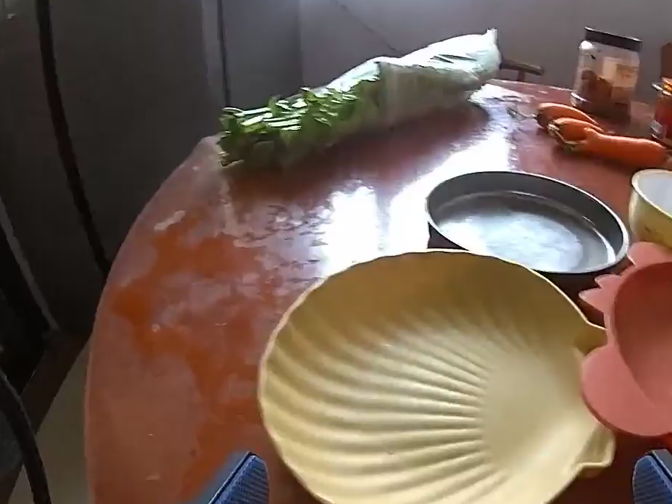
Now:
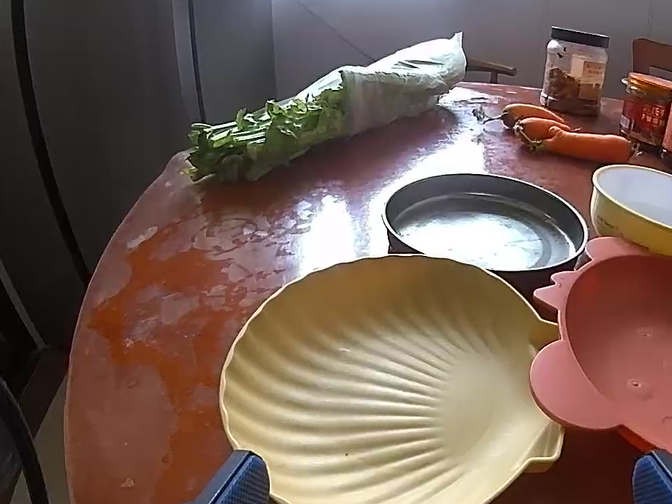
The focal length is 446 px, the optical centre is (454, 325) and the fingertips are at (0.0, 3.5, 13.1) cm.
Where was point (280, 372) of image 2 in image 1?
[322, 366]
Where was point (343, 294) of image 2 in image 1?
[386, 287]
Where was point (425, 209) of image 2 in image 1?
[464, 206]
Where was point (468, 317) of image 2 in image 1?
[512, 318]
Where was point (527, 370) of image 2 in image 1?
[576, 373]
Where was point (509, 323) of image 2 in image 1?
[554, 326]
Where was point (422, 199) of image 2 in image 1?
[461, 194]
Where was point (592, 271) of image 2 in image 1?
[636, 276]
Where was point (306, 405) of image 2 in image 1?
[348, 401]
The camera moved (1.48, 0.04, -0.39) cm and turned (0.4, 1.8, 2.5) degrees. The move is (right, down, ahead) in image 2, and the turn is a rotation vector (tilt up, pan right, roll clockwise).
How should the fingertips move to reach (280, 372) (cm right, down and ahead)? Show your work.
Match in image 1: (322, 366)
Lens distortion: too large to triangulate
Depth by eye ≈ 18.5 cm
Right of the camera ≈ -7.6 cm
Down from the camera ≈ 2.1 cm
From the fingertips = (right, down, depth) − fingertips = (-7.6, 2.1, 18.5) − (0.0, 3.5, 13.1) = (-7.6, -1.4, 5.4) cm
Between the fingers? no
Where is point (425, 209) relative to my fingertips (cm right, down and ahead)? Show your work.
Match in image 1: (464, 206)
Lens distortion: small
With the camera's turn undone = (464, 206) rotated by (-0.4, -1.8, -2.5) degrees = (445, 209)
Parallax in x = 445 − 425 = 20 px
Pixels from centre = 445 − 454 = -9 px
Depth = (focal length × move right − pixels from centre × move ahead) ÷ parallax = (446 × 1.48 − (-9) × (-0.39)) ÷ 20 = (660.08 − 3.51) ÷ 20 = 656.57 ÷ 20 = 32.8 cm
Right of the camera ≈ -2.1 cm
Down from the camera ≈ -8.7 cm
From the fingertips = (right, down, depth) − fingertips = (-2.1, -8.7, 32.8) − (0.0, 3.5, 13.1) = (-2.1, -12.2, 19.7) cm
Between the fingers? no
